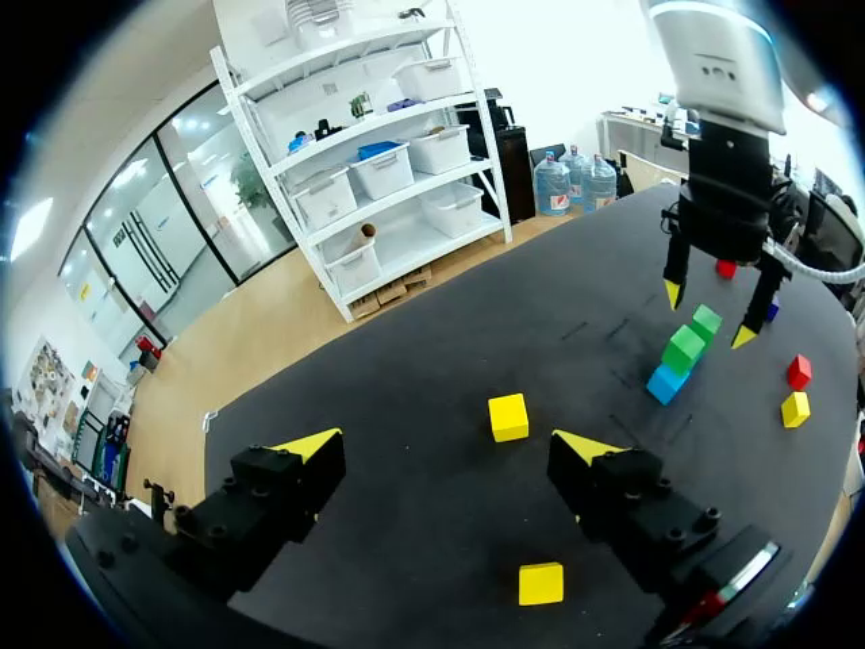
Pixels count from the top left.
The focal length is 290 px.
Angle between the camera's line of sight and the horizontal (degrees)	43 deg
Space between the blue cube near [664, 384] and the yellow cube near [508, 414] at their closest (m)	0.123 m
